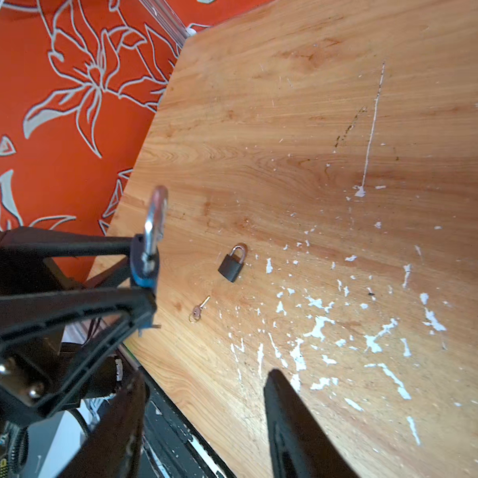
(1) The small dark padlock: which way does the lock have to move to get there, right or left?
Solution: Right
(2) How does the small key compare with the lock in distance from the camera? Answer closer or farther.
Solution: Farther
(3) In comparison to the lock, how is the small dark padlock placed relative to the camera: farther or closer?
Solution: Farther
(4) To increase the distance from the lock, which vertical direction in the image should the gripper take?
Solution: Down
